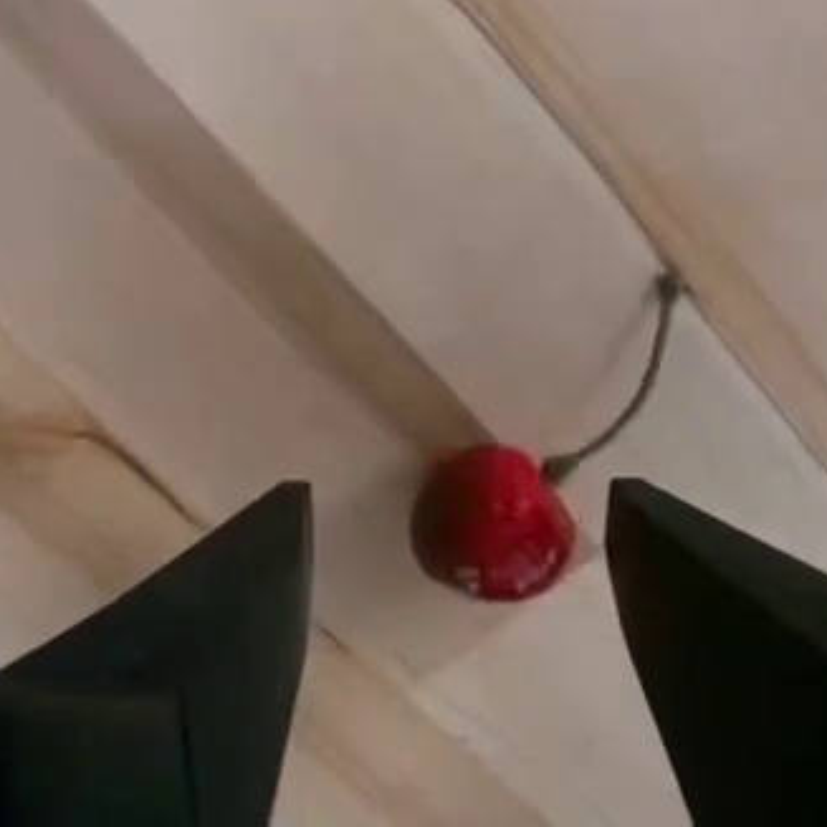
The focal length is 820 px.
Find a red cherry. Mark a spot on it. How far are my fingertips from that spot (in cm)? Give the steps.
Where the fingertips would meet: pixel (469, 514), depth ≈ 10.9 cm
Red cherry: pixel (491, 524), depth ≈ 11.8 cm
Ahead = object depth − fingertip depth = 11.8 − 10.9 = 0.9 cm
Right of the fingertips ≈ 0.4 cm
Down from the fingertips ≈ 0.3 cm
Distance = √(ahead² + right² + down²) = √(0.9² + 0.4² + 0.3²) = 1.0 cm
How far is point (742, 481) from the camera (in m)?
0.129
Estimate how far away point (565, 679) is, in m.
0.142
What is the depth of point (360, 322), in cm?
12.0
